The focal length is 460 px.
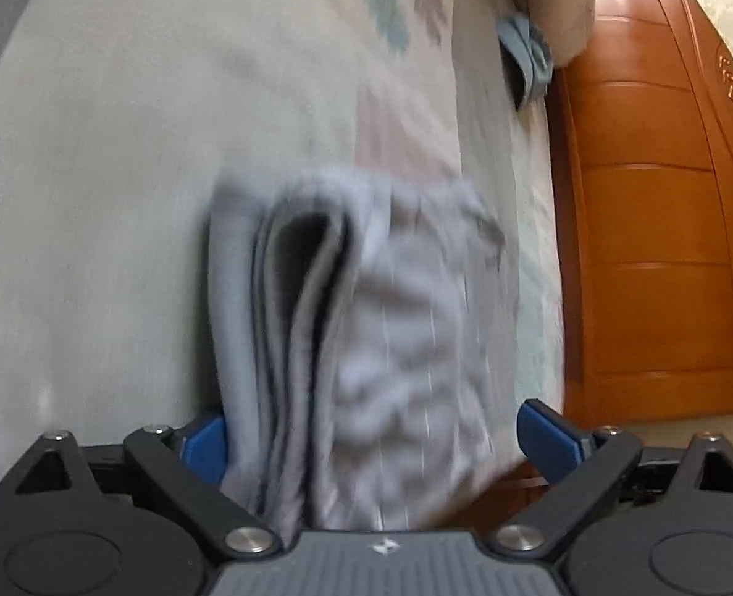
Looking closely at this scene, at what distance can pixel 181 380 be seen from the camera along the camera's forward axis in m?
0.126

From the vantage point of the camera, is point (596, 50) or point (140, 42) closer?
point (140, 42)

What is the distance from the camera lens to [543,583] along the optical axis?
50 mm

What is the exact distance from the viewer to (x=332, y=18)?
20.8 centimetres

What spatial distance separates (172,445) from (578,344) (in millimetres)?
1030

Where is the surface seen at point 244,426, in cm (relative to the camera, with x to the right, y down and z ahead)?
(-3.3, 3.5, 11.9)

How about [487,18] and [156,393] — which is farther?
[487,18]

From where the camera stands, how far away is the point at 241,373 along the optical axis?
0.125m

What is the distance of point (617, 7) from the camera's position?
1.055m

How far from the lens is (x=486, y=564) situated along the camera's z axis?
55mm

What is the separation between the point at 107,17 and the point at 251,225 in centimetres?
7.9

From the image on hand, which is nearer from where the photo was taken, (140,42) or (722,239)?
(140,42)

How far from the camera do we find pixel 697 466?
0.232 ft

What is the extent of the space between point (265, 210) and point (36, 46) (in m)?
0.085

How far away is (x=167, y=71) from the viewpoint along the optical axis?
12.0cm

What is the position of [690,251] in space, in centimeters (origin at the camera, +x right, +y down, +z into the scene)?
(78.3, -11.2, 91.4)

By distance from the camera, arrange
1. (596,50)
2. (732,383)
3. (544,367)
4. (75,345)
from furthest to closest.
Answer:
1. (596,50)
2. (732,383)
3. (544,367)
4. (75,345)

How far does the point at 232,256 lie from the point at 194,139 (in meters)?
0.040

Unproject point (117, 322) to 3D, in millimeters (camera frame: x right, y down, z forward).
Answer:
(-66, 6, 109)

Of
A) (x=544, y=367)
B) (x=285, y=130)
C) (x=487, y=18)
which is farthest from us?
(x=544, y=367)

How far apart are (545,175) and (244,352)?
3.034ft

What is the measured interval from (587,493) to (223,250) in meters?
0.111

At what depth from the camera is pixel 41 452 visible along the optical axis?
0.244ft
